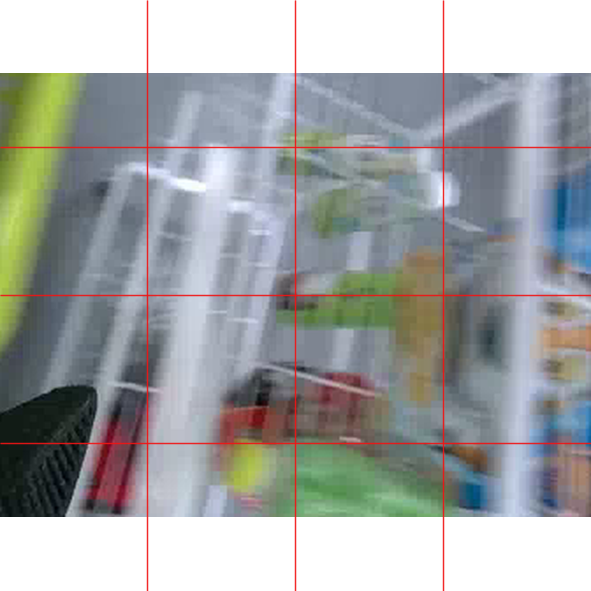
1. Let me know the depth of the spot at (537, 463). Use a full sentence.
The camera depth at the spot at (537, 463) is 40.1 centimeters.
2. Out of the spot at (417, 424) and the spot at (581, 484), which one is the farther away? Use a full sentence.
Comparing the spot at (417, 424) with the spot at (581, 484), the object at greater depth is the spot at (417, 424).
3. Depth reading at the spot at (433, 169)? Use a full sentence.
The image puts the spot at (433, 169) at a depth of 75.7 centimeters.
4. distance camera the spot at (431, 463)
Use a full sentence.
The camera depth at the spot at (431, 463) is 47.8 centimeters.
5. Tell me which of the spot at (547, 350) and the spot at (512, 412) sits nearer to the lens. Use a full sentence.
Of the spot at (547, 350) and the spot at (512, 412), the one in front from the camera's view is the spot at (512, 412).
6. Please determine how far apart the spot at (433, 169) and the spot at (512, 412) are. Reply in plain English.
Straight-line distance, the spot at (433, 169) to the spot at (512, 412): 56.4 centimeters.
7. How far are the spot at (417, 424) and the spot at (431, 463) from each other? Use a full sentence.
Taking depth into account, the spot at (417, 424) and the spot at (431, 463) are 2.7 centimeters apart.
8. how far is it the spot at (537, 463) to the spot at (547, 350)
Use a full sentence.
The segment joining the spot at (537, 463) and the spot at (547, 350) has a length of 6.8 centimeters.
